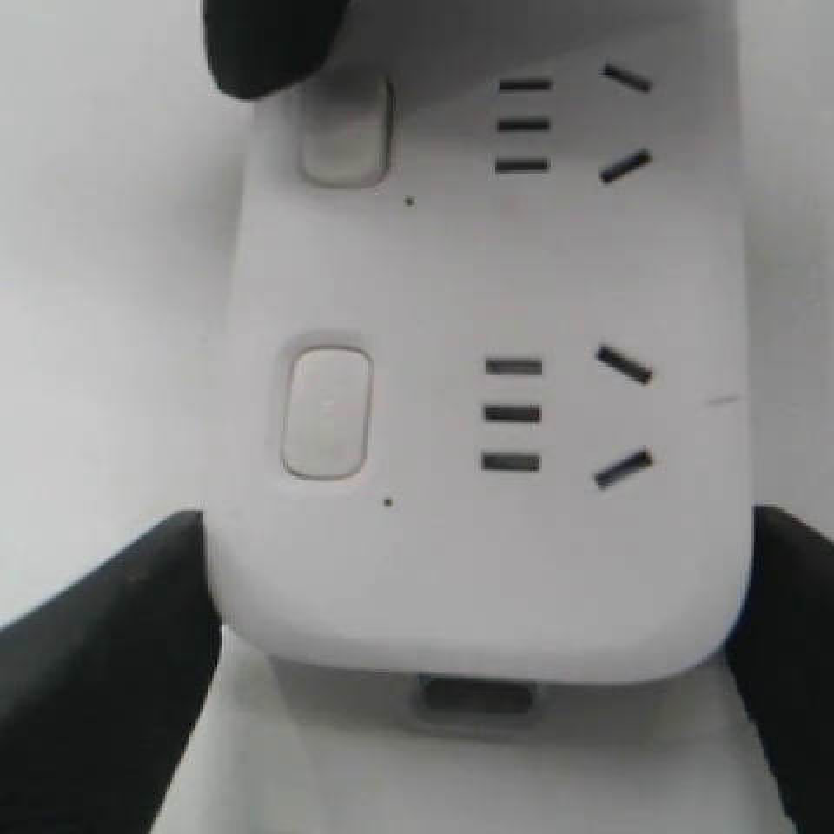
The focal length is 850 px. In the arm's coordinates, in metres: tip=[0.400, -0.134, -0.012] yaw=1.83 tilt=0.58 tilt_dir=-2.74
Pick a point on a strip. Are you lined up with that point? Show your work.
Strip: pixel (490, 522)
Going straight down, the gripper lands at: (481, 606)
Error right in the image ≈ 0.003 m
Error up in the image ≈ 0.011 m
Image right, in the arm's axes = (cos(yaw), sin(yaw)) = (cos(1.83), sin(1.83)) = (-0.256, 0.967)
Image up, in the arm's axes = (-sin(yaw), cos(yaw)) = (-0.967, -0.256)
Move = error right · image right + error up · image up = 0.003 · (-0.256, 0.967) + 0.011 · (-0.967, -0.256) = (-0.011, 0.000) m
New position = tip + move = (0.400, -0.134) + (-0.011, 0.000) = (0.389, -0.134) m
Distance to move = √((-0.011)² + 0.000²) = 0.011 m
Lined up (within 0.02 m)? 0.011 < 0.02, so yes
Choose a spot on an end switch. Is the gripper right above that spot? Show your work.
End switch: pixel (327, 410)
Going straight down, the gripper lands at: (481, 606)
Error right in the image ≈ -0.020 m
Error up in the image ≈ 0.026 m
Image right, in the arm's axes = (cos(yaw), sin(yaw)) = (cos(1.83), sin(1.83)) = (-0.256, 0.967)
Image up, in the arm's axes = (-sin(yaw), cos(yaw)) = (-0.967, -0.256)
Move = error right · image right + error up · image up = -0.020 · (-0.256, 0.967) + 0.026 · (-0.967, -0.256) = (-0.020, -0.026) m
New position = tip + move = (0.400, -0.134) + (-0.020, -0.026) = (0.380, -0.160) m
Distance to move = √((-0.020)² + (-0.026)²) = 0.033 m
Lined up (within 0.02 m)? 0.033 ≥ 0.02, so no
